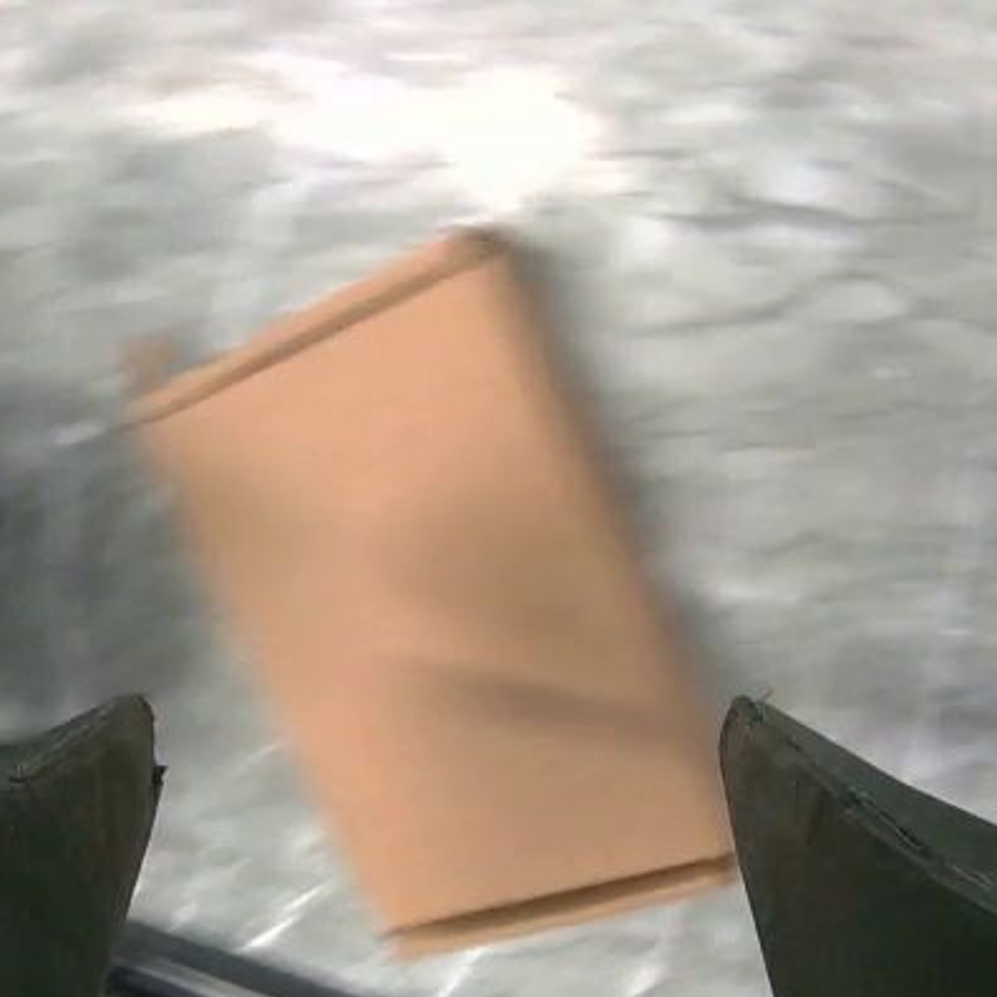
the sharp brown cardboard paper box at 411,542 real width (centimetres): 8
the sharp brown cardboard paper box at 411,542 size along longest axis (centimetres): 13
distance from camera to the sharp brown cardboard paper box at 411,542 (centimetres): 19
